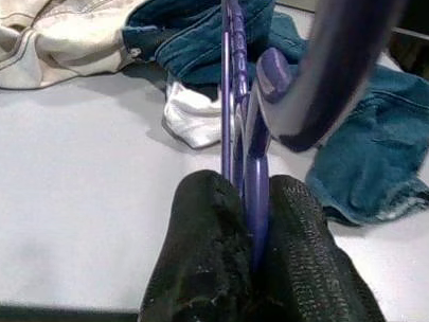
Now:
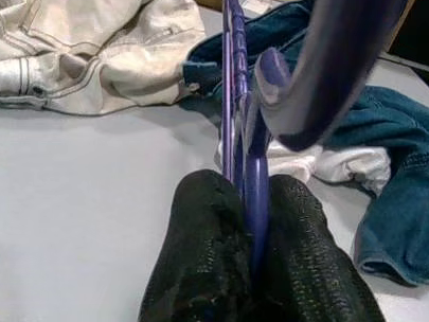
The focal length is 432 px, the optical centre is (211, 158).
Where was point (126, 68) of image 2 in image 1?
[63, 37]
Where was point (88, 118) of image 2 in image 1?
[28, 91]
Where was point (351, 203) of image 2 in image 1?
[298, 155]
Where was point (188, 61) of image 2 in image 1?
[126, 27]
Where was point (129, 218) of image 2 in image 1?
[78, 187]
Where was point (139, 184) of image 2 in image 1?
[86, 153]
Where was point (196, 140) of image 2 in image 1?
[143, 107]
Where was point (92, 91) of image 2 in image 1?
[29, 63]
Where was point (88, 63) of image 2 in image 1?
[21, 33]
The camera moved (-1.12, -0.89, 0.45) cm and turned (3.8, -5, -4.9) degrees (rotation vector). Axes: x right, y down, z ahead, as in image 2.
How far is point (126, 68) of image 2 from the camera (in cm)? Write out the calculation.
Same point in image 1: (63, 37)
Lens distortion: small
Without the rotation = (63, 37) rotated by (-3.8, 5, 4.9) degrees = (115, 60)
Shift in x = 115 - 126 = -11 px
Pixels from centre = 115 - 211 = -96 px
Depth = (focal length * move right - pixels from centre * move ahead) / shift = (432 * (-1.12) - (-96) * 0.45) / (-11) = (-483.84 - (-43.2)) / (-11) = -440.64 / (-11) = 40.1 cm
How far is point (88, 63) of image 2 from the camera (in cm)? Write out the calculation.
Same point in image 1: (21, 33)
Lens distortion: small
Without the rotation = (21, 33) rotated by (-3.8, 5, 4.9) degrees = (77, 54)
Shift in x = 77 - 88 = -11 px
Pixels from centre = 77 - 211 = -134 px
Depth = (focal length * move right - pixels from centre * move ahead) / shift = (432 * (-1.12) - (-134) * 0.45) / (-11) = (-483.84 - (-60.3)) / (-11) = -423.54 / (-11) = 38.5 cm
